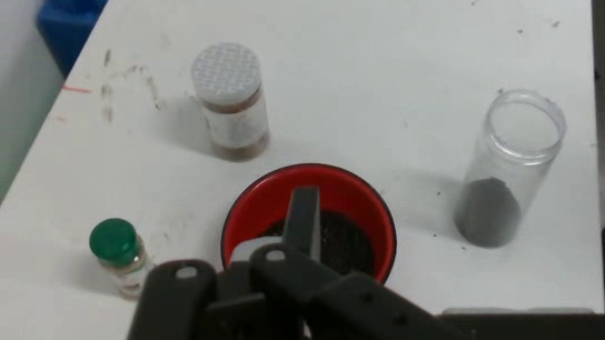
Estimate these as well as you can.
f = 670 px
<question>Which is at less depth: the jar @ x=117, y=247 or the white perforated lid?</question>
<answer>The jar</answer>
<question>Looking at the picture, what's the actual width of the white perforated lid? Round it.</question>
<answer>0.06 m</answer>
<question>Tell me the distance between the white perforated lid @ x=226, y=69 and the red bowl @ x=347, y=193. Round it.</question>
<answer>0.17 m</answer>
